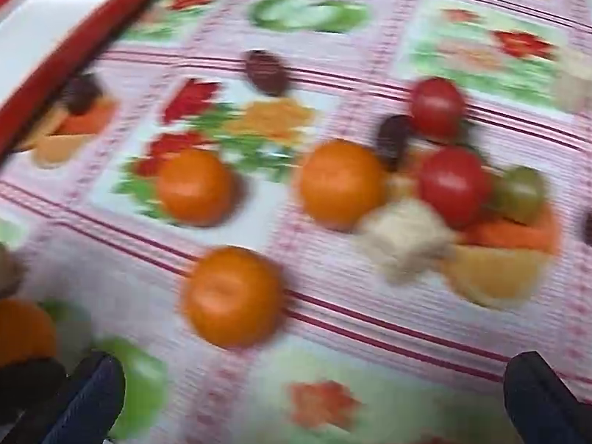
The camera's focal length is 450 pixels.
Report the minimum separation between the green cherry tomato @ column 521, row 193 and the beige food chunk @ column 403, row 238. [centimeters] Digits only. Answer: 3.2
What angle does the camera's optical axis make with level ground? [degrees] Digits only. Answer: 56
